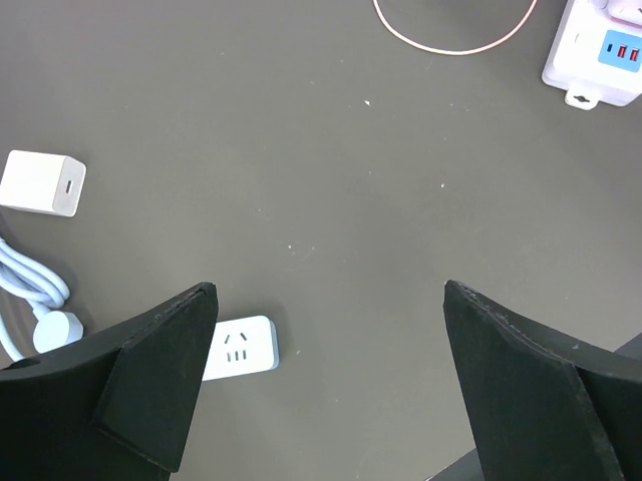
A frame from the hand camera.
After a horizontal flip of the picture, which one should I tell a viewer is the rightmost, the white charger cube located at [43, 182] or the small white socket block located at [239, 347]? the white charger cube
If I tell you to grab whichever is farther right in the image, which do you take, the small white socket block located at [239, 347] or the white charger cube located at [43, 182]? the small white socket block
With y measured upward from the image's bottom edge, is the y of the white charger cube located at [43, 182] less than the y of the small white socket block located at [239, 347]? no
